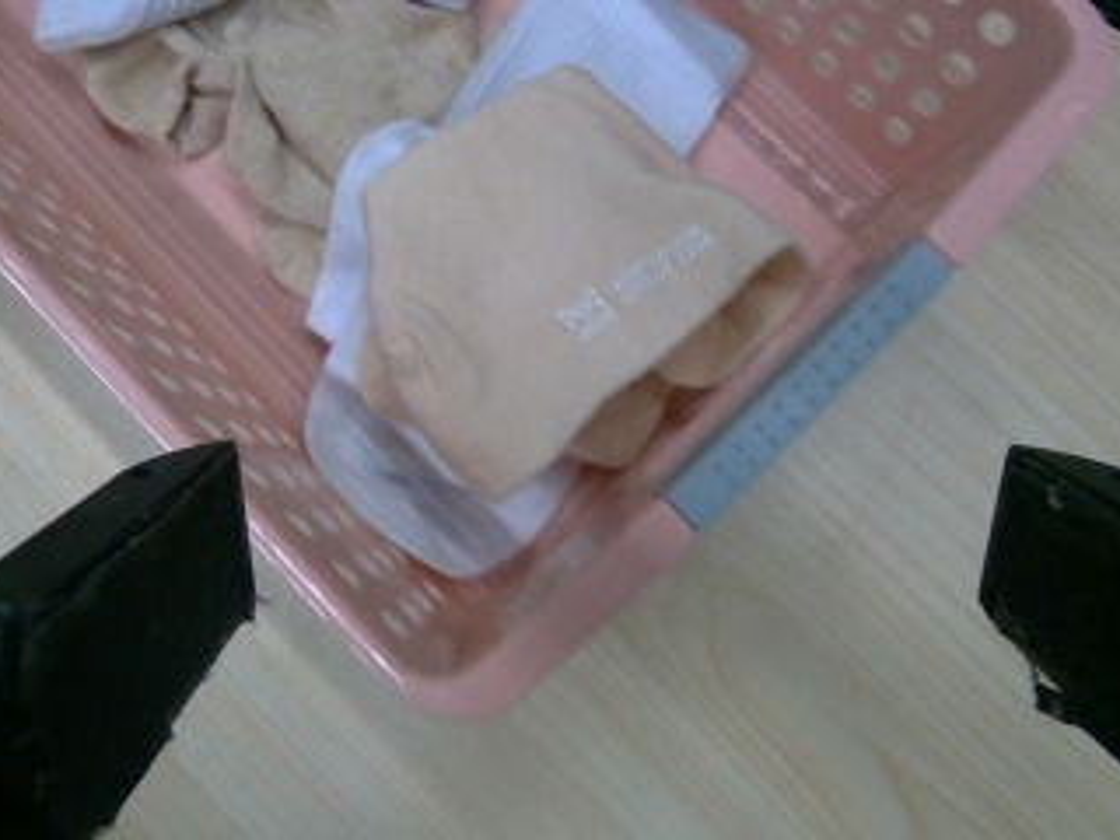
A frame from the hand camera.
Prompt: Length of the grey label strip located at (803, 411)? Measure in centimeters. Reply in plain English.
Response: The length of the grey label strip located at (803, 411) is about 7.7 centimeters.

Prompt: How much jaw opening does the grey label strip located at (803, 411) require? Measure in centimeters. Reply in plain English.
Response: The physical width of the grey label strip located at (803, 411) comes out to 1.2 centimeters.

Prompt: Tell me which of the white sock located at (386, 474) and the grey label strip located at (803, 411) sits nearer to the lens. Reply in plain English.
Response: For the white sock located at (386, 474) versus the grey label strip located at (803, 411), closer to the camera is the grey label strip.

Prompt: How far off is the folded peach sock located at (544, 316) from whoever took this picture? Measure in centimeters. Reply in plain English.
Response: The folded peach sock located at (544, 316) sits 19.9 centimeters from the camera.

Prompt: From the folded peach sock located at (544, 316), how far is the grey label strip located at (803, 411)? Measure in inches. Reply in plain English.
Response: distance from the folded peach sock located at (544, 316) to the grey label strip located at (803, 411) is roughly 2.9 inches

